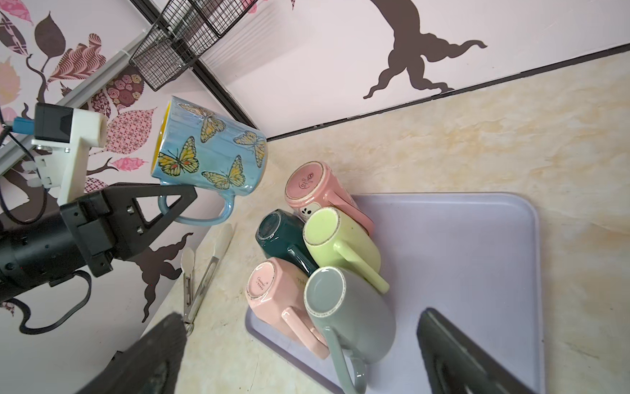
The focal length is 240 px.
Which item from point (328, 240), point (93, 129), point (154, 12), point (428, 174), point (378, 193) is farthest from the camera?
point (154, 12)

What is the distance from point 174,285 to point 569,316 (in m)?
0.774

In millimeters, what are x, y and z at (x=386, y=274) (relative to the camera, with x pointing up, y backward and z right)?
(-101, -352, 100)

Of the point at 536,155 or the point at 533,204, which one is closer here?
the point at 533,204

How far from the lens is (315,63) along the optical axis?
61.7cm

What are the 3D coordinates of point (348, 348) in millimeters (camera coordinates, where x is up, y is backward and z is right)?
(-152, -269, 35)

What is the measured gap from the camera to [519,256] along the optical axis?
0.282 meters

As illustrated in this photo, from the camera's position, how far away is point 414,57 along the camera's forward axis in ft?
1.659

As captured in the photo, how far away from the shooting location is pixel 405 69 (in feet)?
1.746

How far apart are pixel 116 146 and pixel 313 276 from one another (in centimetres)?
68.8

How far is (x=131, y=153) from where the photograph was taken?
66.6 centimetres

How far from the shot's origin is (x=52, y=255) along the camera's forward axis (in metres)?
0.207

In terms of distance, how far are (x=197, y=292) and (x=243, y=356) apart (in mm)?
220

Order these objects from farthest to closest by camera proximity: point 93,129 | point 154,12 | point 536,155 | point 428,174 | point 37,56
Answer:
point 154,12, point 37,56, point 428,174, point 536,155, point 93,129

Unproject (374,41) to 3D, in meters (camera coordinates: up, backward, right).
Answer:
(0.313, -0.520, 0.127)

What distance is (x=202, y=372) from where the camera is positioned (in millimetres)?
433

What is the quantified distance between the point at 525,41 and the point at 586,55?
8.5 centimetres

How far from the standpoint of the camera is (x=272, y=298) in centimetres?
29.7

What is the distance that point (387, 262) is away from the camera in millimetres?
361

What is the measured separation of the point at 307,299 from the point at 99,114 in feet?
0.902

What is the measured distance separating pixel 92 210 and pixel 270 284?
0.199m

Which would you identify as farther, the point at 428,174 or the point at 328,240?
the point at 428,174

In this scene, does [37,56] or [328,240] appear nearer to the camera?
[328,240]
